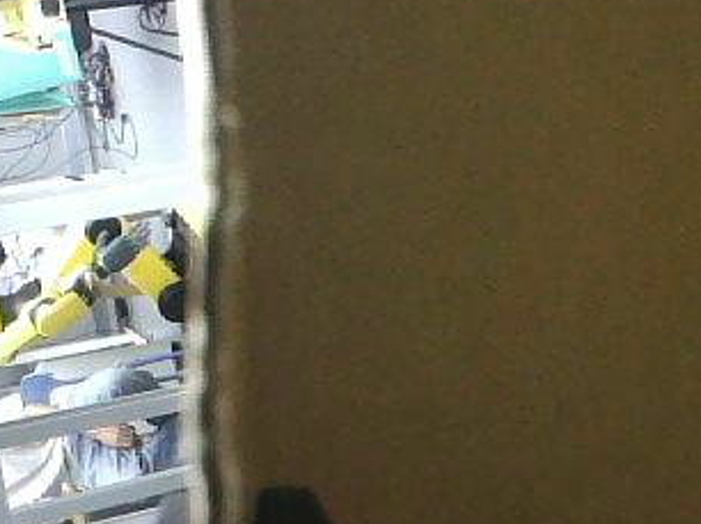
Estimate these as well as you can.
distance to pixel (124, 76) minus distance to pixel (56, 250): 0.84 metres
pixel (124, 76) to pixel (95, 145) dist: 0.47 metres
pixel (26, 321) depth value: 3.41 metres
